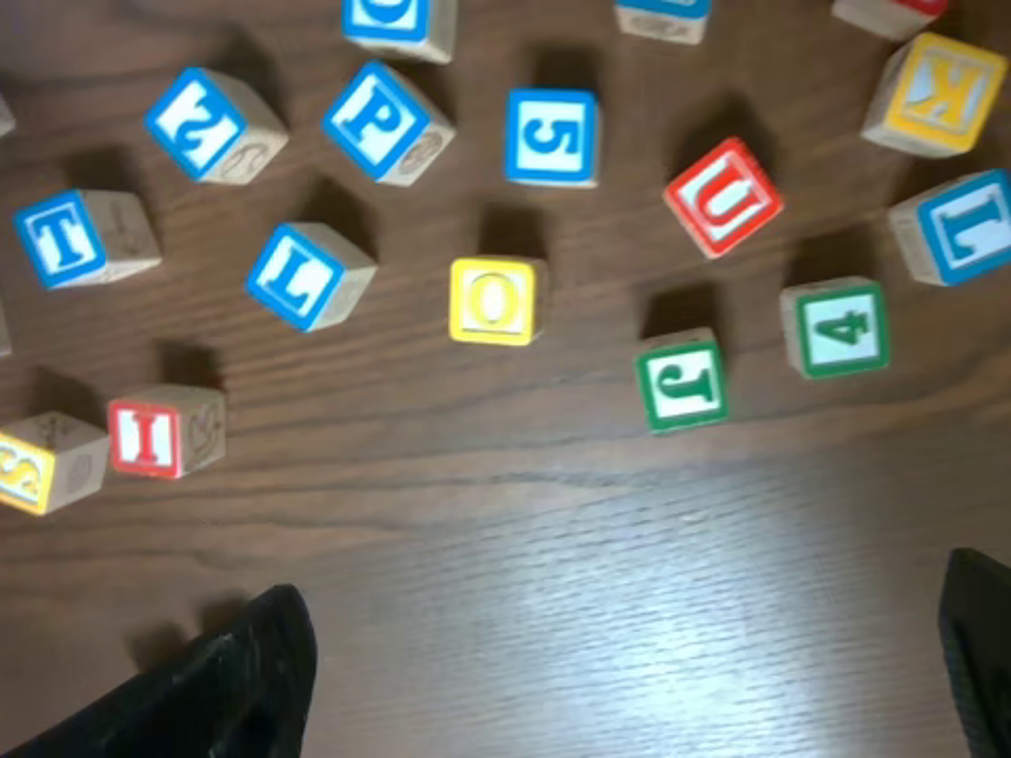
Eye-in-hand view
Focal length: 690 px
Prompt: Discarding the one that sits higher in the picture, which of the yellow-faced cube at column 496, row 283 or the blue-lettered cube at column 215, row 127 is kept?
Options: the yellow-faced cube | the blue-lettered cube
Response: the yellow-faced cube

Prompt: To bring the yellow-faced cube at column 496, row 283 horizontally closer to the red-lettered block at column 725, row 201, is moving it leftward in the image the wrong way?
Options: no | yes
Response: yes

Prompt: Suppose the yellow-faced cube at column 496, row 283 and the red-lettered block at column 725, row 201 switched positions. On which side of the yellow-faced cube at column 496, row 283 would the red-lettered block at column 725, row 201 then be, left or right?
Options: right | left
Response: left

